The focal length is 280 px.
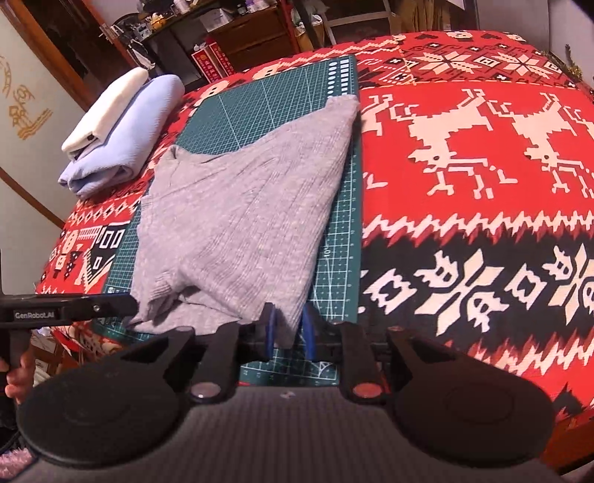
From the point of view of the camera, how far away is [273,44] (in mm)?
1393

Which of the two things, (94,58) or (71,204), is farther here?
(94,58)

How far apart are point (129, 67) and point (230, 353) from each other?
227.2cm

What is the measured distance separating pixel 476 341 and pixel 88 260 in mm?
477

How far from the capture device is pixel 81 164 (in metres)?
0.38

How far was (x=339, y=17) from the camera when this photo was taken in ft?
4.30

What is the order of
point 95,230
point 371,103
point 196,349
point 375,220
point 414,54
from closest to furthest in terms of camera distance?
point 196,349 < point 375,220 < point 371,103 < point 414,54 < point 95,230

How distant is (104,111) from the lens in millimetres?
387

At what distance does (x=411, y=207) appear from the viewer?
0.19 meters

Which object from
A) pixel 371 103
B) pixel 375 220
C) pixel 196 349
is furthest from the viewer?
pixel 371 103

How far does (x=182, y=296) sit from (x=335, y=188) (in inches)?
5.92

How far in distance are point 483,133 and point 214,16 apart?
73.89 inches

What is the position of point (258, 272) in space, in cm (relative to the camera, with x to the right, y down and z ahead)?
(-1.9, 2.0, 18.7)

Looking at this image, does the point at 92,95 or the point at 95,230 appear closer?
the point at 95,230

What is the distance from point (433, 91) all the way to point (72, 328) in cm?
55.2

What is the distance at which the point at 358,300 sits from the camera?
0.557 ft

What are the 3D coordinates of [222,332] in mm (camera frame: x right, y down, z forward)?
(-21, 29, 86)

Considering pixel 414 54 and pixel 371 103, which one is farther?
pixel 414 54

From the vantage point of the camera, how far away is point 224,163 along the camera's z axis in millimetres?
278

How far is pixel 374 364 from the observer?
0.07 metres

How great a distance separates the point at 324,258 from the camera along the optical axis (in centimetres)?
19.5

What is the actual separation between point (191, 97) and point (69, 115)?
4.372 ft

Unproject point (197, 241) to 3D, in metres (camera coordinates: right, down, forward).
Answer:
(-0.071, -0.001, 0.215)
